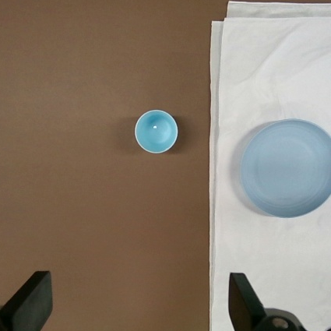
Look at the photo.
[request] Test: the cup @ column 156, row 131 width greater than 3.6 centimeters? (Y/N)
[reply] Y.
